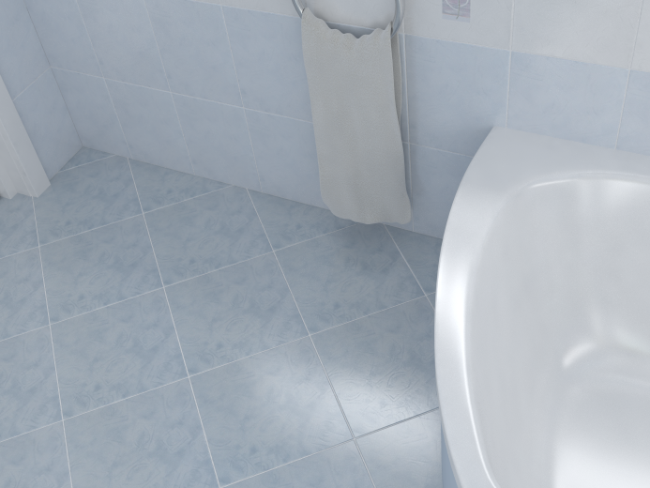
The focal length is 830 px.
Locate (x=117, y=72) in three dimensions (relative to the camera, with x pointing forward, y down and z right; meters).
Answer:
(2.51, -0.52, -0.63)

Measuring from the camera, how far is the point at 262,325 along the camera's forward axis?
2245 millimetres

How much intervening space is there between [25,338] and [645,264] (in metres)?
1.62

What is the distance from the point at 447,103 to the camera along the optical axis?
6.67 feet

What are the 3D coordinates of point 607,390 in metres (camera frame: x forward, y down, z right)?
(1.97, 0.34, 0.66)

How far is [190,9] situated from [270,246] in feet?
2.32

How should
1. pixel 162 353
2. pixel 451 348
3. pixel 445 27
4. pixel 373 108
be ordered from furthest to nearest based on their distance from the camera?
1. pixel 162 353
2. pixel 373 108
3. pixel 445 27
4. pixel 451 348

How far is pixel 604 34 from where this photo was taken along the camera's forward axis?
1.72 meters

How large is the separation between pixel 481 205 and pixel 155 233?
3.65 feet

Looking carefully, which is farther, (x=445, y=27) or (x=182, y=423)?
(x=182, y=423)

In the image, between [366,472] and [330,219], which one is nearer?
[366,472]

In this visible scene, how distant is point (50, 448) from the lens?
80.7 inches

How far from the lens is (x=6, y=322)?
235 cm

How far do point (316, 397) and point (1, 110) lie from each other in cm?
130

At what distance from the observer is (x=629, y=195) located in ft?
6.14

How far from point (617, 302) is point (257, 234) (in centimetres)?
104

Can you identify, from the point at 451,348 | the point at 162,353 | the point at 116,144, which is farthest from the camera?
the point at 116,144

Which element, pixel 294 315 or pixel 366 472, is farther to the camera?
pixel 294 315

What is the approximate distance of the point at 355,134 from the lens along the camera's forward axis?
2150 millimetres

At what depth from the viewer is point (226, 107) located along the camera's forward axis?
2398 millimetres

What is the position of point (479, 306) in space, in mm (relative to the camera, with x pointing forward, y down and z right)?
(1715, 127, 316)

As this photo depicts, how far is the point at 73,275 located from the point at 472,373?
4.46 ft

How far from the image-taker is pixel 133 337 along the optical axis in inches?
89.1
